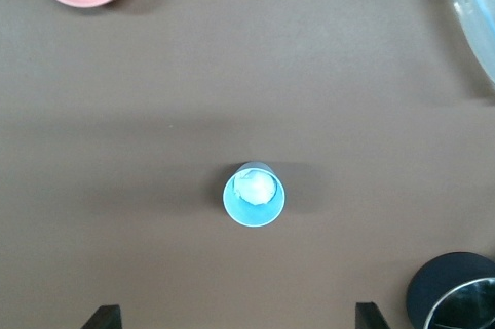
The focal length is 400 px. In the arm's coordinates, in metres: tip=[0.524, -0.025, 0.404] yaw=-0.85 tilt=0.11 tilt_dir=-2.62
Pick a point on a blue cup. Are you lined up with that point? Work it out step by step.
Blue cup: at (254, 194)
Where the gripper would land: (262, 142)
Error right in the picture ≈ -0.012 m
Error up in the picture ≈ -0.071 m
Picture right, in the arm's axes = (cos(yaw), sin(yaw)) = (cos(-0.85), sin(-0.85)) = (0.660, -0.751)
Picture up, in the arm's axes = (-sin(yaw), cos(yaw)) = (0.751, 0.660)
Move = error right * picture right + error up * picture up = -0.012 * (0.660, -0.751) + (-0.071) * (0.751, 0.660) = (-0.061, -0.038) m
New position = tip + move = (0.524, -0.025) + (-0.061, -0.038) = (0.463, -0.063) m
Distance to move = sqrt((-0.061)^2 + (-0.038)^2) = 0.072 m
Lined up (within 0.02 m)? 0.072 >= 0.02, so no
